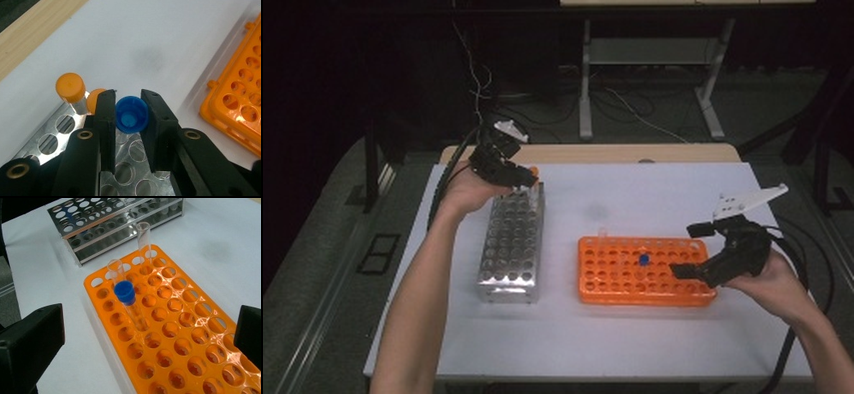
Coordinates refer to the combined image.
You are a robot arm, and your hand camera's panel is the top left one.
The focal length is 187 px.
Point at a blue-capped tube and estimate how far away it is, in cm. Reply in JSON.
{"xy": [132, 116], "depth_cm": 9.4}
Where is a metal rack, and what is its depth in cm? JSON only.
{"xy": [56, 133], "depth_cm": 17.5}
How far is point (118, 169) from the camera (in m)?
0.163
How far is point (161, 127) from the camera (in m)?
0.077
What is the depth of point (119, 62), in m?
0.292
